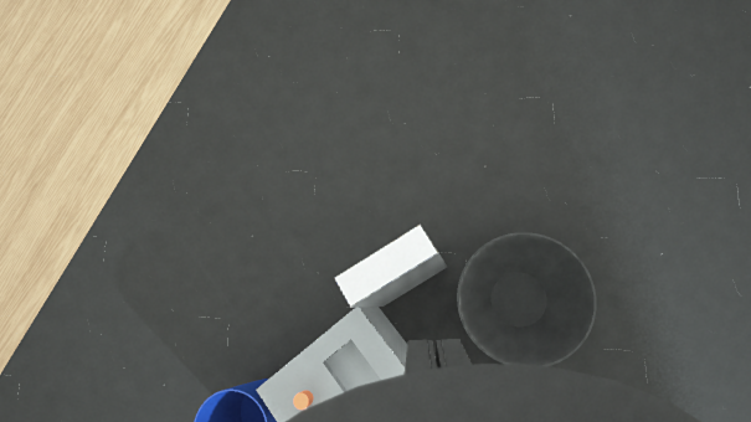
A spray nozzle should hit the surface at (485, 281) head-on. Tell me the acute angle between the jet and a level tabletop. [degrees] Approximately 41°.
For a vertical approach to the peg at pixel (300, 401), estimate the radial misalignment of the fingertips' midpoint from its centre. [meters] Approximately 0.121 meters.
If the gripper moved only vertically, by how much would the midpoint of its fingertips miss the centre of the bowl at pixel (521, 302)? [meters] Approximately 0.054 meters.
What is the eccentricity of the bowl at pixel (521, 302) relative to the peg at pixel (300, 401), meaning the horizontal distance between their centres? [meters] Approximately 0.176 meters.
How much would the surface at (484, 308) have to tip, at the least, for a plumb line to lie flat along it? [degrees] Approximately 43°.
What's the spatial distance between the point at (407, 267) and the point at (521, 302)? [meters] Approximately 0.146 meters.
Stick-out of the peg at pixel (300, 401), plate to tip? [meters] Approximately 0.011 meters.
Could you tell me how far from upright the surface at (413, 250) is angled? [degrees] Approximately 90°.
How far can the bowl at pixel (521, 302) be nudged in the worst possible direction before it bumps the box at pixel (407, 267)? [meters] Approximately 0.015 meters.
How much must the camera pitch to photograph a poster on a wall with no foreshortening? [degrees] Approximately 74°.
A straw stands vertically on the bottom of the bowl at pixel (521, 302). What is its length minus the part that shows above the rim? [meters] Approximately 0.048 meters.
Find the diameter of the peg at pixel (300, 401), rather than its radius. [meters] Approximately 0.011 meters.
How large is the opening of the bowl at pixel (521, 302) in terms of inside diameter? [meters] Approximately 0.097 meters.
